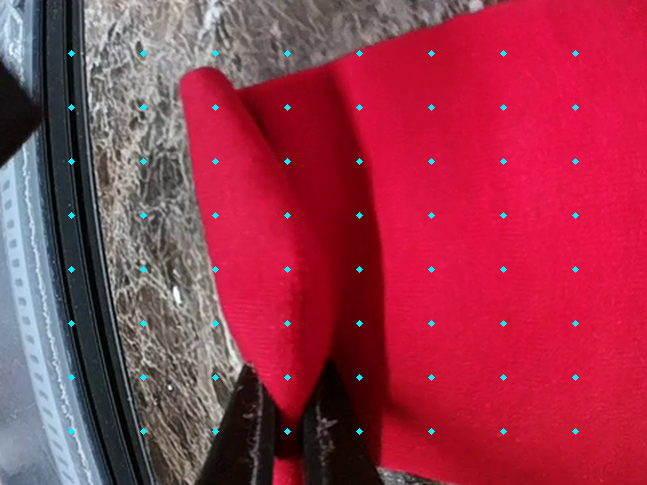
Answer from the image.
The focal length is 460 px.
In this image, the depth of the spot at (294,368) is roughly 70 millimetres.
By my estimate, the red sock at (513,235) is 61 millimetres from the camera.
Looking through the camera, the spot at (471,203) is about 64 millimetres away.
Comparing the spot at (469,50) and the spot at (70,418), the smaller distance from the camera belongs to the spot at (469,50).
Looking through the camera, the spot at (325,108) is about 79 millimetres away.
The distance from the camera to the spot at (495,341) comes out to 64 millimetres.
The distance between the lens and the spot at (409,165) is 70 millimetres.
